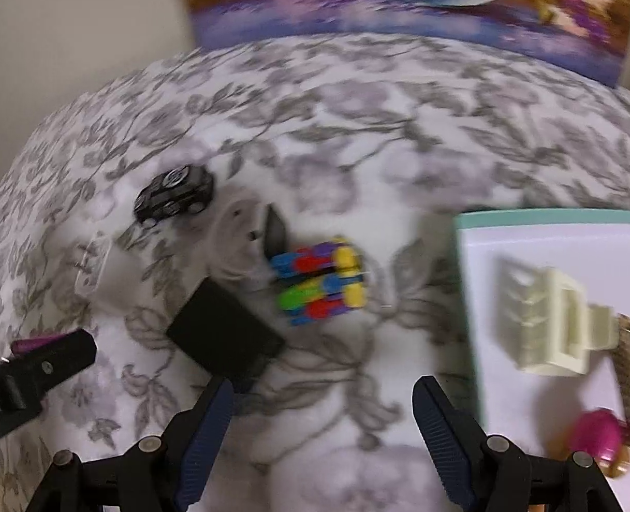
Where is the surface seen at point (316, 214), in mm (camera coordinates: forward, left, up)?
(203, -1, 27)

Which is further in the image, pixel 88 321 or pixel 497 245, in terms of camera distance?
pixel 88 321

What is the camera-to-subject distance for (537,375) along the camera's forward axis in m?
0.133

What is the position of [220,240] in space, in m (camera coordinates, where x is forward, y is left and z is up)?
(0.190, 0.058, 0.010)

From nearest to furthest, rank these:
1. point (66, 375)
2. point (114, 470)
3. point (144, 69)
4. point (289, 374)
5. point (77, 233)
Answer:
point (114, 470), point (66, 375), point (289, 374), point (77, 233), point (144, 69)

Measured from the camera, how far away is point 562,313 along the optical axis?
11.9 centimetres

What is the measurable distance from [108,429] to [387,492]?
183 mm

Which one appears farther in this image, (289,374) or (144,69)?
(144,69)

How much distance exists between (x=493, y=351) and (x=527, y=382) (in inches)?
1.09

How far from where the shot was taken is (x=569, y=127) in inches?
8.36

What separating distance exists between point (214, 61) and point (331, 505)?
1.520ft

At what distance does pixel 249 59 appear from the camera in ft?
1.079

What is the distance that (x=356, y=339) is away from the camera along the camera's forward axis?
0.163 m

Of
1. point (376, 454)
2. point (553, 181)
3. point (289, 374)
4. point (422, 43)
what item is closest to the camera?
point (376, 454)

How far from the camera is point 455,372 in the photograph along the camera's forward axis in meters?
0.146

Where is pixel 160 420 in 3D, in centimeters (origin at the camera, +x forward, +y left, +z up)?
(15.8, 9.5, -9.6)

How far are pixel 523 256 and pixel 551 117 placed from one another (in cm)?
17.4

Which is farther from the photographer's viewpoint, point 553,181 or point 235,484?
point 553,181

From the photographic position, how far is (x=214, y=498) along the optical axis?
5.21 inches

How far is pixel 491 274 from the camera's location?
164 mm

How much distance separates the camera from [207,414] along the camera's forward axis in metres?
0.085

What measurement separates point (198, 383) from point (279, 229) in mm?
102

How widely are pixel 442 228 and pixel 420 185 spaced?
3.5 cm
